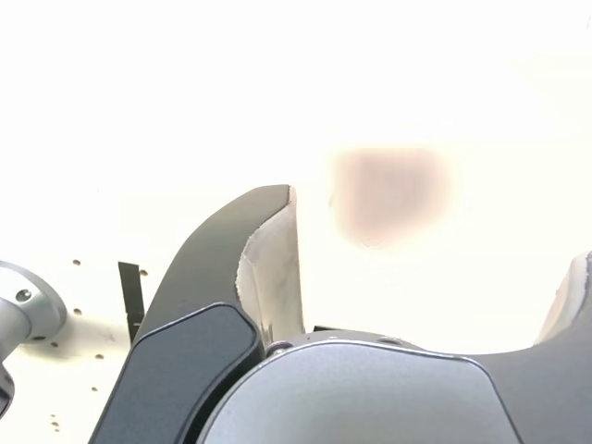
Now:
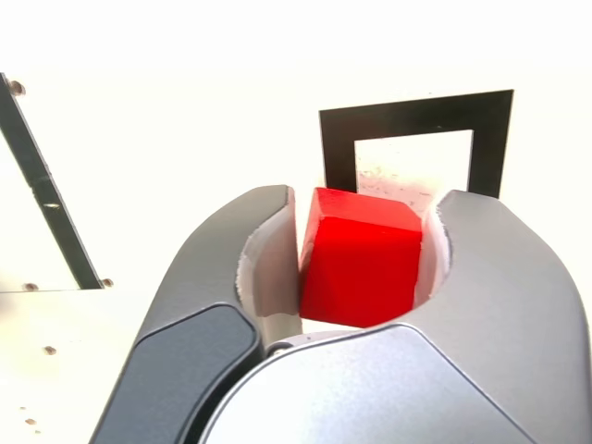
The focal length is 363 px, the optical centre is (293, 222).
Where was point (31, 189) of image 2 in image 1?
[127, 314]
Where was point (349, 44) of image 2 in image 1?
[339, 306]
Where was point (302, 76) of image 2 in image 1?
[311, 311]
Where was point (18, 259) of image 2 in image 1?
[98, 342]
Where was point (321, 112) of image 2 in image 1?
[315, 326]
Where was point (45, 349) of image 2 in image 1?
[91, 388]
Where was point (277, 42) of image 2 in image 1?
[302, 295]
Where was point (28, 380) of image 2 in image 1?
[67, 401]
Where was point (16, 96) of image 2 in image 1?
[140, 275]
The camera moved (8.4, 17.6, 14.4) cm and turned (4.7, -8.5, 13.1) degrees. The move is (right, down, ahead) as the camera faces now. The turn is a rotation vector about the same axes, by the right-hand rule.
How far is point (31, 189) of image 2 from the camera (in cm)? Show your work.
Match in image 1: (127, 314)
Lens distortion: small
Corrected for the turn = (127, 314) rotated by (-4.7, 8.5, -13.1) degrees = (212, 370)
Shift in x = 212 - 31 = 181 px
Pixels from centre = 212 - 293 = -81 px
Depth = (focal length * move right - pixels from centre * move ahead) / shift = (363 * 8.4 - (-81) * 14.4) / 181 = (3049.2 - (-1166.4)) / 181 = 4215.6 / 181 = 23.3 cm
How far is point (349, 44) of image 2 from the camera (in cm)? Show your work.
Match in image 1: (339, 306)
Lens distortion: small
Corrected for the turn = (339, 306) rotated by (-4.7, 8.5, -13.1) degrees = (419, 322)
Shift in y = 322 - 44 = 278 px
Pixels from centre = 322 - 222 = 100 px
Depth = (focal length * move down - pixels from centre * move ahead) / shift = (363 * 17.6 - 100 * 14.4) / 278 = (6388.8 - 1440) / 278 = 4948.8 / 278 = 17.8 cm
